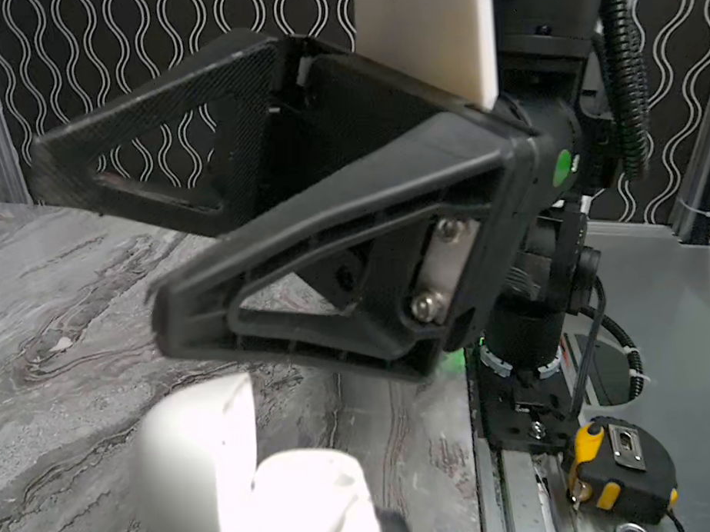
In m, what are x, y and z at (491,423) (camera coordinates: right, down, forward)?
(0.106, 0.115, 0.420)

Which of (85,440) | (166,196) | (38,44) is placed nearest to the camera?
(166,196)

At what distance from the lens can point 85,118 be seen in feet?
0.404

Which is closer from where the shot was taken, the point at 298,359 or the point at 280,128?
the point at 298,359

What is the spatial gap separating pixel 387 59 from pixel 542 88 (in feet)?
0.308

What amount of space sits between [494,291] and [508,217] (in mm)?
26

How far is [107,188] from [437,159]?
88 millimetres

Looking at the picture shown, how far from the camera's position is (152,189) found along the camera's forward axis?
0.492 feet

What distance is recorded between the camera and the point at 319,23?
2.136 ft

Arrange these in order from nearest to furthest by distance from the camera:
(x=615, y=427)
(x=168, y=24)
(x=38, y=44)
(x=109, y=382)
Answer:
(x=615, y=427), (x=109, y=382), (x=168, y=24), (x=38, y=44)

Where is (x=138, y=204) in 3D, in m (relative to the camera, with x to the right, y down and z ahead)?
(-0.064, -0.017, 0.146)

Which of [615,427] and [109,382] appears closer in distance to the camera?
[615,427]

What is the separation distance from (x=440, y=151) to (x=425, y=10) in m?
0.045

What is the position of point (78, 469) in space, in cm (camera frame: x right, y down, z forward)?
(-21.4, 14.6, 38.7)

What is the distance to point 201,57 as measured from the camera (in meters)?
0.148

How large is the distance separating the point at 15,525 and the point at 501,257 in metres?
0.385

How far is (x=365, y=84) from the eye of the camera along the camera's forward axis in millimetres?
145

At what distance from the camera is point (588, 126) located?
0.253 metres

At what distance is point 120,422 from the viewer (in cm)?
42.6

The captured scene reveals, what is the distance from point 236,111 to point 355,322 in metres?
0.074

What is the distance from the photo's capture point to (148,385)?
462 millimetres

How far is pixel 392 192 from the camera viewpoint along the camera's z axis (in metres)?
0.107

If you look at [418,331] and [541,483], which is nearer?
[418,331]
